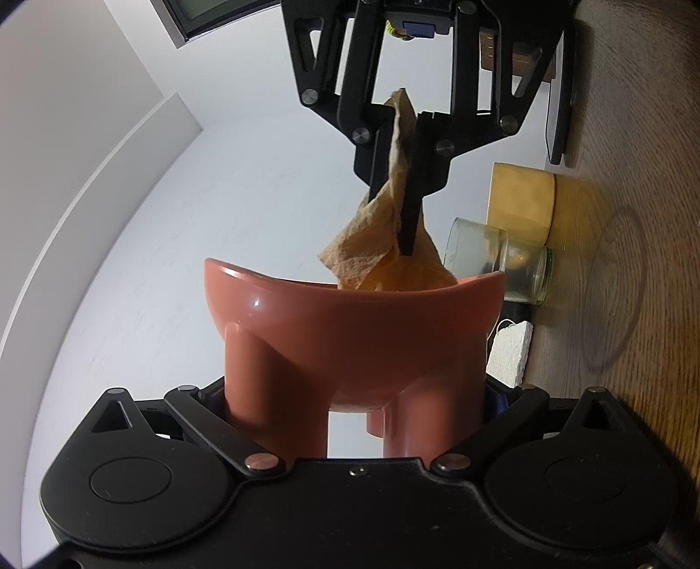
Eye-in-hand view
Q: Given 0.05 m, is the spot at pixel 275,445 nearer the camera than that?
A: no
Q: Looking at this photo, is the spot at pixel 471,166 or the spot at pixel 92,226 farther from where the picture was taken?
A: the spot at pixel 92,226
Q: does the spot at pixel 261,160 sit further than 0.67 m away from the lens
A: yes
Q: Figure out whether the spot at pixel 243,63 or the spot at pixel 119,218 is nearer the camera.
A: the spot at pixel 243,63
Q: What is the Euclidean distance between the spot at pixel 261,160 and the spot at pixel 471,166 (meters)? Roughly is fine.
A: 0.82 m
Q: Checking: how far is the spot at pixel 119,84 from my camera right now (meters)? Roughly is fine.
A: 1.20 m
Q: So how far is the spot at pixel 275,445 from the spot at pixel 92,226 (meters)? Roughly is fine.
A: 1.80 m
